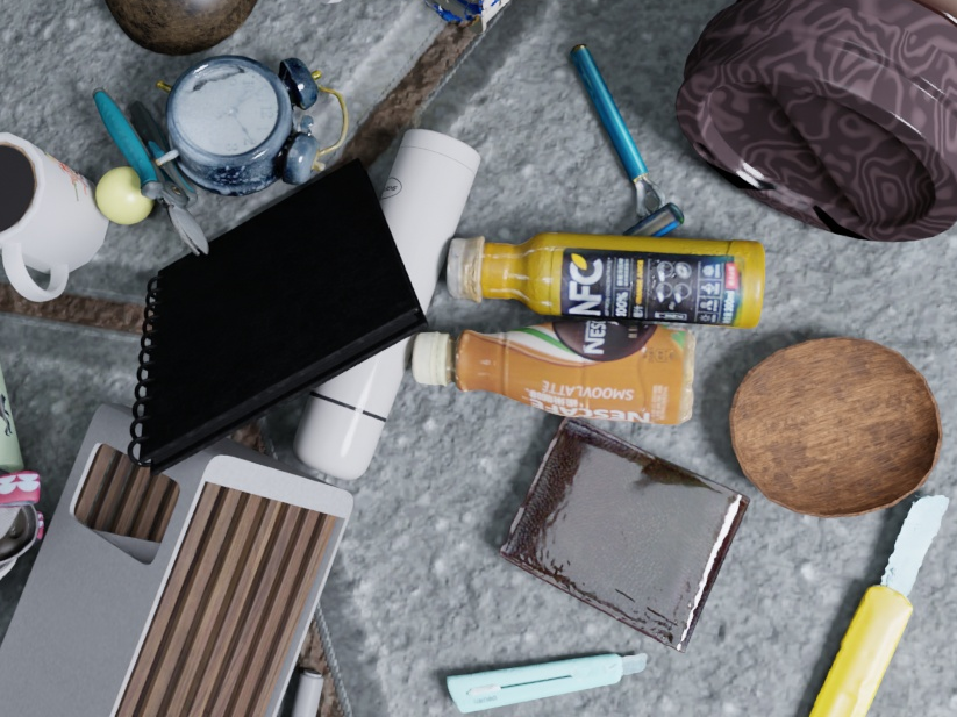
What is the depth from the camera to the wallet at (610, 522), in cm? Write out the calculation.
Opposite edges: (528, 488), (716, 576)
Real size parallel to the image plane ≈ 12.3 cm
Size in the image = √((716 − 528)² + (576 − 488)²) = 208 px
Focal length ≈ 1070 px
Depth = focal length × real size / size in the image = 1070 × 12.3 / 208 = 63.3 cm
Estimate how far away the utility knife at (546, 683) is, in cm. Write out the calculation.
Opposite edges: (450, 696), (645, 667)
Real size parallel to the image plane ≈ 11.7 cm
Size in the image = √((645 − 450)² + (696 − 667)²) = 197 px
Depth = focal length × real size / size in the image = 1070 × 11.7 / 197 = 63.5 cm
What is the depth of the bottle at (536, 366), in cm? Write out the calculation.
Opposite edges: (411, 351), (695, 376)
Real size parallel to the image plane ≈ 17.2 cm
Size in the image = √((695 − 411)² + (376 − 351)²) = 285 px
Depth = focal length × real size / size in the image = 1070 × 17.2 / 285 = 64.6 cm
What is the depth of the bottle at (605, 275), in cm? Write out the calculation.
Opposite edges: (446, 271), (765, 285)
Real size parallel to the image plane ≈ 19.6 cm
Size in the image = √((765 − 446)² + (285 − 271)²) = 319 px
Depth = focal length × real size / size in the image = 1070 × 19.6 / 319 = 65.7 cm
